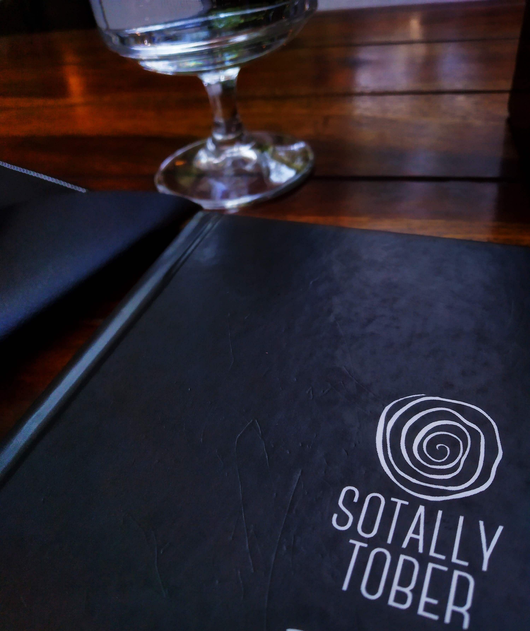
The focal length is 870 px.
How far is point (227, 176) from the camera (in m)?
0.38
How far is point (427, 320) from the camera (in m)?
0.25
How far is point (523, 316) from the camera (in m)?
0.25
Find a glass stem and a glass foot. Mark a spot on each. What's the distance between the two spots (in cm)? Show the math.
Glass stem: at (223, 108), depth ≈ 38.2 cm
Glass foot: at (235, 170), depth ≈ 37.8 cm
Gap in the image plane ≈ 2.8 cm
Depth gap = 38.2 − 37.8 = 0.4 cm
Distance = √(gap in the image plane² + depth gap²) = √(2.8² + 0.4²) = 2.8 cm
